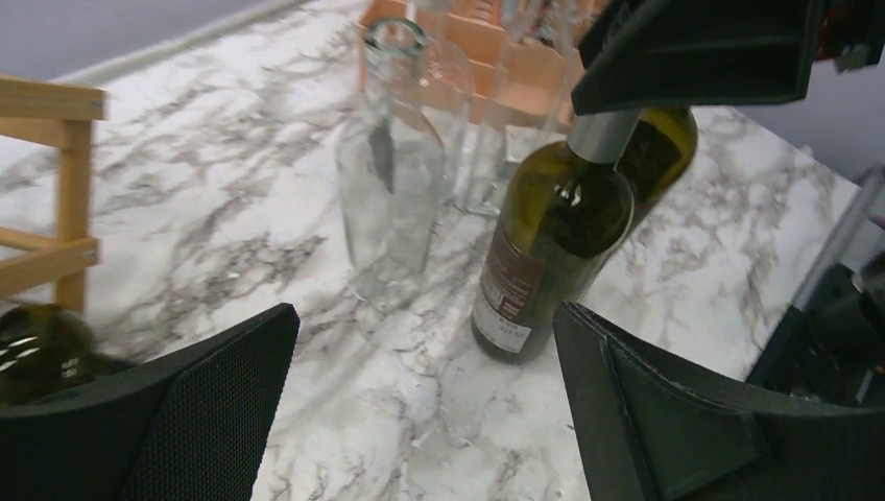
1. If the dark bottle near (50, 360) is dragged toward the wine bottle near (662, 146), which side of the dark bottle near (50, 360) trails, right or left?
A: left
B: right
A
2. Suppose the wine bottle near (662, 146) slid a tiny bit right within the picture. Would its on-screen distance from the dark bottle near (50, 360) grow?
A: yes
B: no
A
